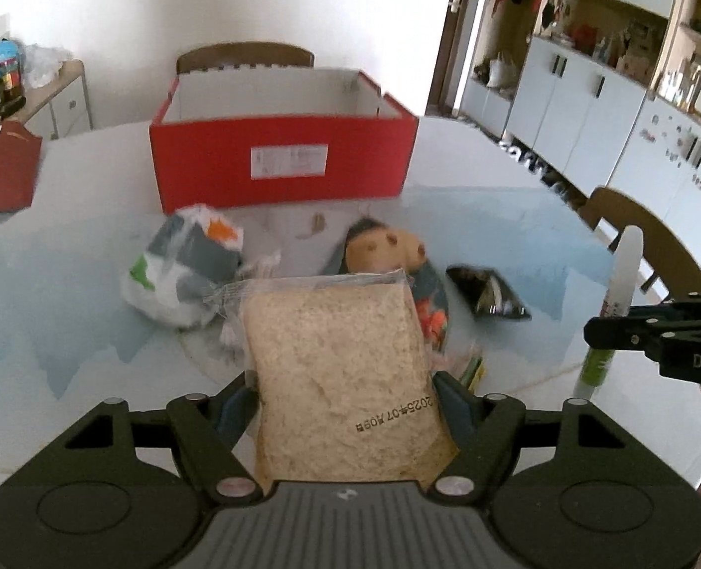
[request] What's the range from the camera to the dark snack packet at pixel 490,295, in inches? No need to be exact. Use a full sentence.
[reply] The depth of the dark snack packet at pixel 490,295 is 11 inches.
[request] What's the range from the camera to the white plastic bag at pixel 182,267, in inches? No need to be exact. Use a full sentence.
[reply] The depth of the white plastic bag at pixel 182,267 is 9 inches.
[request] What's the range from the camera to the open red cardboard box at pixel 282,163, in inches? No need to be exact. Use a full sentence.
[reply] The depth of the open red cardboard box at pixel 282,163 is 13 inches.
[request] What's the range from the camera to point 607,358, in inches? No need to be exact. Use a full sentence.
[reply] The depth of point 607,358 is 8 inches.
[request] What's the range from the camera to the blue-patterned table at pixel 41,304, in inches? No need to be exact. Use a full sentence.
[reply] The depth of the blue-patterned table at pixel 41,304 is 10 inches.
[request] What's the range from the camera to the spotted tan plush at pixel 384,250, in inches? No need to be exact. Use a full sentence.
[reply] The depth of the spotted tan plush at pixel 384,250 is 11 inches.
